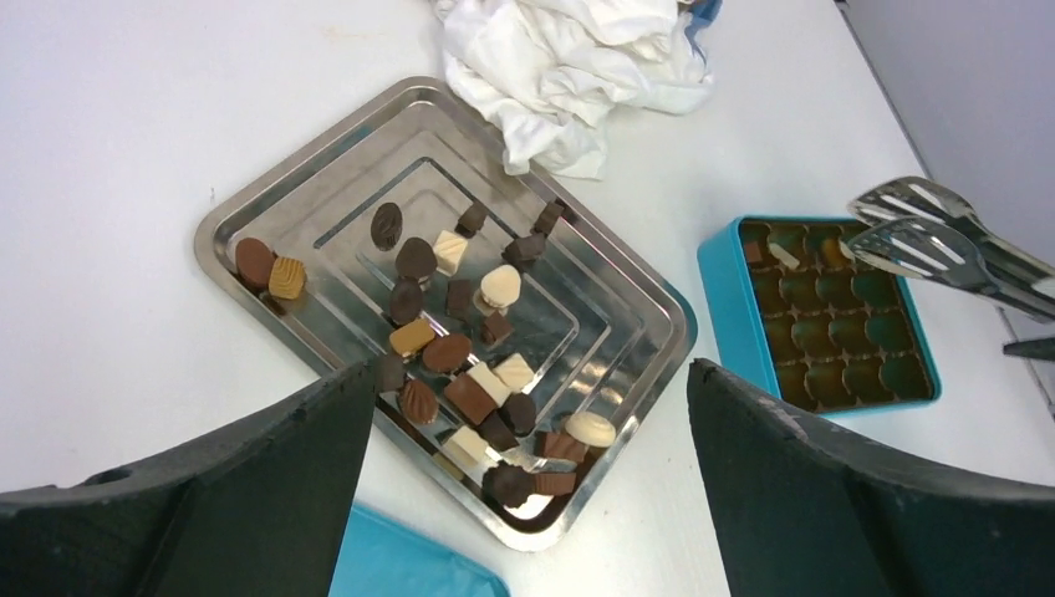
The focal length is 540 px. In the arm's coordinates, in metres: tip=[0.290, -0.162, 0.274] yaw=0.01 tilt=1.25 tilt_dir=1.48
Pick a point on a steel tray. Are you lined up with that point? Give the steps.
Steel tray: at (602, 320)
Spot straight below the gripper: (429, 449)
Gap right in the image ~ 0.141 m
Gap up in the image ~ 0.111 m
Image right, in the arm's axes = (cos(yaw), sin(yaw)) = (cos(0.01), sin(0.01)) = (1.000, 0.010)
Image up, in the arm's axes = (-sin(yaw), cos(yaw)) = (-0.010, 1.000)
Move = gap right * image right + gap up * image up = 0.141 * (1.000, 0.010) + 0.111 * (-0.010, 1.000) = (0.140, 0.112) m
New position = tip + move = (0.290, -0.162) + (0.140, 0.112) = (0.430, -0.050) m
Length of the move = sqrt(0.140**2 + 0.112**2) = 0.179 m
Lined up (within 0.02 m)? 0.179 >= 0.02, so no
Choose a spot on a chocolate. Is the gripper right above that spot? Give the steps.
Chocolate: at (386, 224)
Spot straight below the gripper: (429, 449)
Gap right in the image ~ -0.045 m
Gap up in the image ~ 0.168 m
Image right, in the arm's axes = (cos(yaw), sin(yaw)) = (cos(0.01), sin(0.01)) = (1.000, 0.010)
Image up, in the arm's axes = (-sin(yaw), cos(yaw)) = (-0.010, 1.000)
Move = gap right * image right + gap up * image up = -0.045 * (1.000, 0.010) + 0.168 * (-0.010, 1.000) = (-0.047, 0.168) m
New position = tip + move = (0.290, -0.162) + (-0.047, 0.168) = (0.243, 0.006) m
Length of the move = sqrt((-0.047)**2 + 0.168**2) = 0.174 m
Lined up (within 0.02 m)? 0.174 >= 0.02, so no
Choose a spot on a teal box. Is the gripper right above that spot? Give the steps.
Teal box: at (819, 332)
Spot straight below the gripper: (429, 449)
Gap right in the image ~ 0.333 m
Gap up in the image ~ 0.103 m
Image right, in the arm's axes = (cos(yaw), sin(yaw)) = (cos(0.01), sin(0.01)) = (1.000, 0.010)
Image up, in the arm's axes = (-sin(yaw), cos(yaw)) = (-0.010, 1.000)
Move = gap right * image right + gap up * image up = 0.333 * (1.000, 0.010) + 0.103 * (-0.010, 1.000) = (0.332, 0.106) m
New position = tip + move = (0.290, -0.162) + (0.332, 0.106) = (0.622, -0.056) m
Length of the move = sqrt(0.332**2 + 0.106**2) = 0.349 m
Lined up (within 0.02 m)? 0.349 >= 0.02, so no
